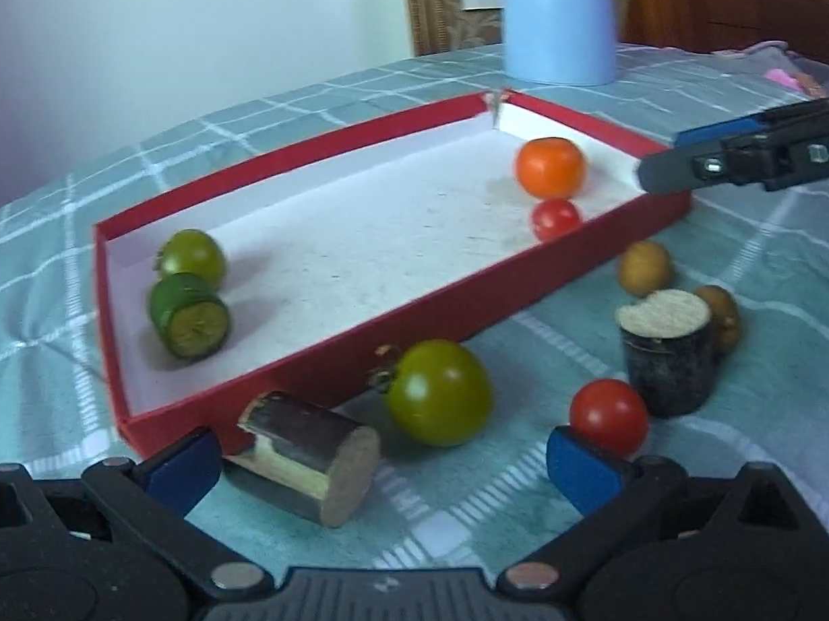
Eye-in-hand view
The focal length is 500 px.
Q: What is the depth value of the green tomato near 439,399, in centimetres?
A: approximately 14.8 centimetres
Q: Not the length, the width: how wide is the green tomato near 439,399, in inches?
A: approximately 1.3 inches
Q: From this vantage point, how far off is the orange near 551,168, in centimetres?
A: approximately 27.1 centimetres
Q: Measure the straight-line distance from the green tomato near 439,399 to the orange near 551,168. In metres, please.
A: approximately 0.182 metres
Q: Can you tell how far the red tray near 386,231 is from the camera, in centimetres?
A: approximately 27.4 centimetres
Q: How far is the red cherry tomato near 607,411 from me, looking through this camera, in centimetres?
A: approximately 13.4 centimetres
